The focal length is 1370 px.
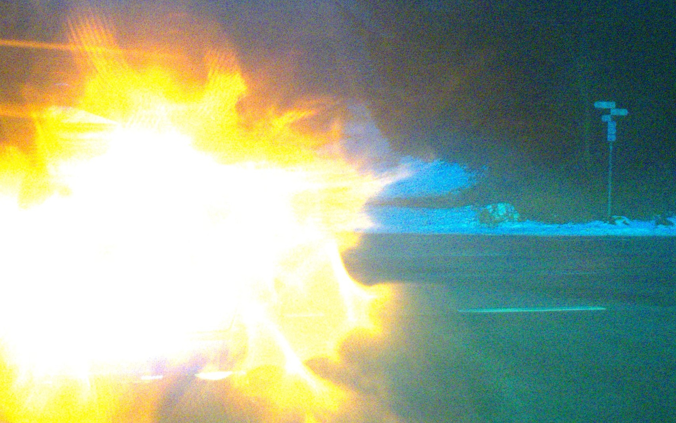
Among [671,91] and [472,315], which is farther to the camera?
[671,91]

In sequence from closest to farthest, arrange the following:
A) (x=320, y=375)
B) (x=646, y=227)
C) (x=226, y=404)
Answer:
(x=226, y=404), (x=320, y=375), (x=646, y=227)

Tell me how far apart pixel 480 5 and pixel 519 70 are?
11.7ft

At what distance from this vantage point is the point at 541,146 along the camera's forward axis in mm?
46589

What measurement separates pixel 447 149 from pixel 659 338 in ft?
112

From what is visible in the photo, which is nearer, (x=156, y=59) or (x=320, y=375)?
(x=156, y=59)

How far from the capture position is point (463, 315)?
13535mm

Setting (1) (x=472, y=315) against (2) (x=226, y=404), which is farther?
(1) (x=472, y=315)

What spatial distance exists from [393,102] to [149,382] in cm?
4066

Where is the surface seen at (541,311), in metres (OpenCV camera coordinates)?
(2.03, 1.00, 13.69)

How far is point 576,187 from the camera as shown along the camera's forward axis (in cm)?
3319

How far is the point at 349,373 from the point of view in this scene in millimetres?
9918

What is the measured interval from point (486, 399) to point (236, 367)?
6.04ft

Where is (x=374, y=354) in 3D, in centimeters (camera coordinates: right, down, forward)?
(29, 112, 1084)

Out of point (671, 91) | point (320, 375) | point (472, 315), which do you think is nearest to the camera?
point (320, 375)

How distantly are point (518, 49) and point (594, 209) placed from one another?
44.2ft

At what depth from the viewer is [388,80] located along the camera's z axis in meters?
50.9

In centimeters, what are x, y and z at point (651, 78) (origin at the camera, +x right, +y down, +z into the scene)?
(1003, -422, 4378)

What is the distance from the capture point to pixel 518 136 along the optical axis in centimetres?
4602

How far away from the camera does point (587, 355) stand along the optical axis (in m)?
10.7

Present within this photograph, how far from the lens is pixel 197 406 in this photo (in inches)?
310

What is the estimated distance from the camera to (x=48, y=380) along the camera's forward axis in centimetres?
768

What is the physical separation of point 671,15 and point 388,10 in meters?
9.84
